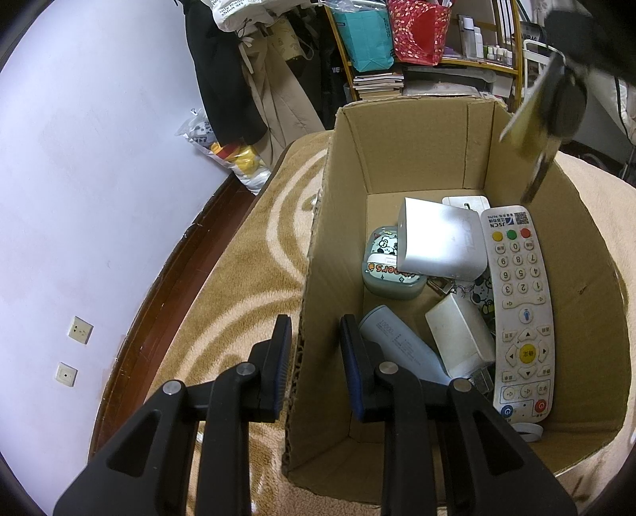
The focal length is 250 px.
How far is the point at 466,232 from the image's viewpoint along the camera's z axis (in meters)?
0.139

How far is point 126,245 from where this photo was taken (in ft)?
2.331

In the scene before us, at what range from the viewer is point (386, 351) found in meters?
0.140

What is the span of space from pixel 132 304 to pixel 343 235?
99.2 cm

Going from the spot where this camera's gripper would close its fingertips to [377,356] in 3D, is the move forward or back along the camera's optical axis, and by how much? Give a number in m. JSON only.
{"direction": "back", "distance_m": 0.046}

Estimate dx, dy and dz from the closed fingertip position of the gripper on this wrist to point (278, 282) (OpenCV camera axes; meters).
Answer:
(-0.035, -0.011, 0.111)

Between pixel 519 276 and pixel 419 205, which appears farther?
pixel 419 205

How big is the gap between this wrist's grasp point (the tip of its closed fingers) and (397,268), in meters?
0.068

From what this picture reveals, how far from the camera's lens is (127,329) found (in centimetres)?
74.8

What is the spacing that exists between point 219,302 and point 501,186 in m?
0.306

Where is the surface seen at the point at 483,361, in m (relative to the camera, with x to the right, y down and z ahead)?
(0.090, 0.054, 0.098)

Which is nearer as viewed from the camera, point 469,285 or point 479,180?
point 469,285

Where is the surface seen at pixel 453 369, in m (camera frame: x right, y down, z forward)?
(0.079, 0.062, 0.112)

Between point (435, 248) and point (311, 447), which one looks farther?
point (435, 248)

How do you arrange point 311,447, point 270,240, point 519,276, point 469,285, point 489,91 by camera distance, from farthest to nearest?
point 489,91
point 270,240
point 469,285
point 519,276
point 311,447

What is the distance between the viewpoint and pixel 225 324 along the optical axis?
0.759ft

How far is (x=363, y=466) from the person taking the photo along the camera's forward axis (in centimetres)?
9.3

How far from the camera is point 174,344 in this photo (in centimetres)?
23.3

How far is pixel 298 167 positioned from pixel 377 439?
0.376m

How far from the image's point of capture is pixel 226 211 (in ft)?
3.630

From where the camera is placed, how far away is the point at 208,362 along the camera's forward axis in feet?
0.687

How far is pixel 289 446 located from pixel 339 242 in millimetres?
101

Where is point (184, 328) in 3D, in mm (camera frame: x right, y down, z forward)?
(-148, 79, 242)

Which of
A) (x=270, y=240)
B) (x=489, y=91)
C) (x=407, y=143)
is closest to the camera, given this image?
(x=407, y=143)

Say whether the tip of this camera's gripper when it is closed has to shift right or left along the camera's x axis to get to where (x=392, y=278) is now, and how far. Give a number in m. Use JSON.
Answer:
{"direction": "right", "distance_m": 0.056}

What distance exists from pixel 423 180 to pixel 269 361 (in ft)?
0.726

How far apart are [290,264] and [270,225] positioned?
7.6 centimetres
